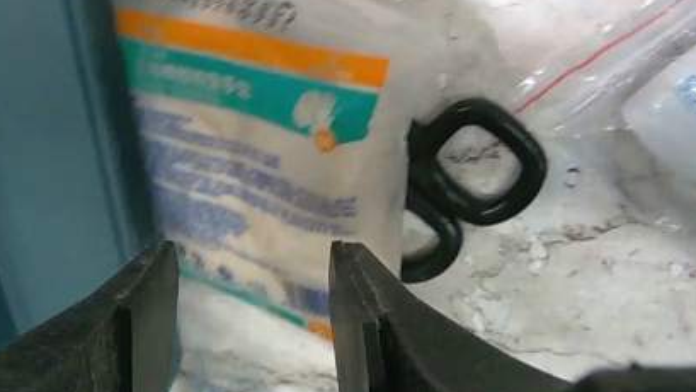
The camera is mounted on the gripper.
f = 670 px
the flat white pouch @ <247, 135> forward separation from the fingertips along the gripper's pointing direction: 33mm
